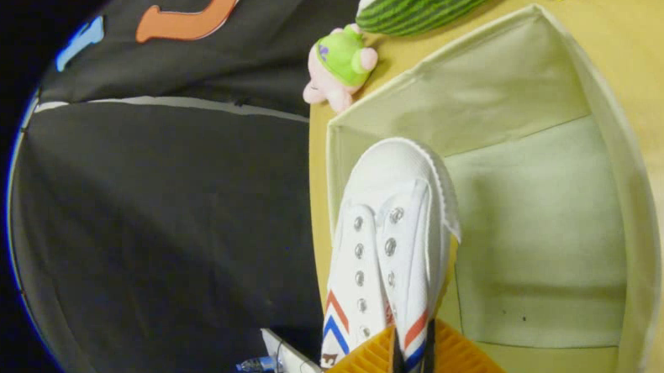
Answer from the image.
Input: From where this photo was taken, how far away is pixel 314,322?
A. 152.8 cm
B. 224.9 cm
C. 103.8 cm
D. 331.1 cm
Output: C
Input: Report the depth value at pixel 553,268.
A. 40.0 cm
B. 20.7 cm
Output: B
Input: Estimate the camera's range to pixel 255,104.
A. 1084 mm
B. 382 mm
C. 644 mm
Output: A
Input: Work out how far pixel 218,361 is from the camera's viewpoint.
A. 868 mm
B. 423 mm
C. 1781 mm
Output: A
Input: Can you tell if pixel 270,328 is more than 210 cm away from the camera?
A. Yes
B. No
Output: B
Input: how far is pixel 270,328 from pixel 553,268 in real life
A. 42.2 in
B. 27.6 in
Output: A
